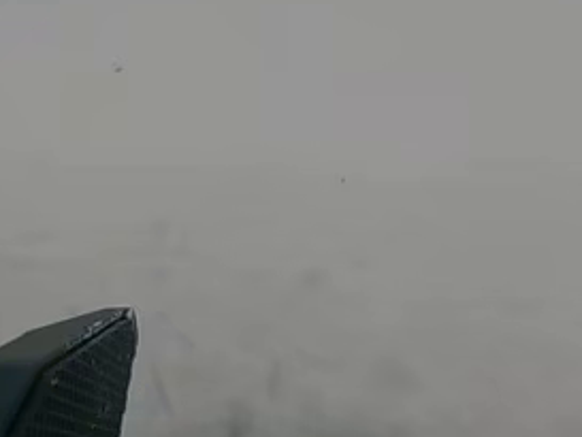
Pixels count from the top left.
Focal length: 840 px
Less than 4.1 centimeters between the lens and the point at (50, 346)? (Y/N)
N.

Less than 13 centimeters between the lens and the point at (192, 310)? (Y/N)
N.

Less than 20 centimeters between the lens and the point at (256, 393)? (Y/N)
Y.

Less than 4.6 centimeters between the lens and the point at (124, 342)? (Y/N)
N.

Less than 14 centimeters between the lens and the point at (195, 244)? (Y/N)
N.

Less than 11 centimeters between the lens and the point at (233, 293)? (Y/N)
N.

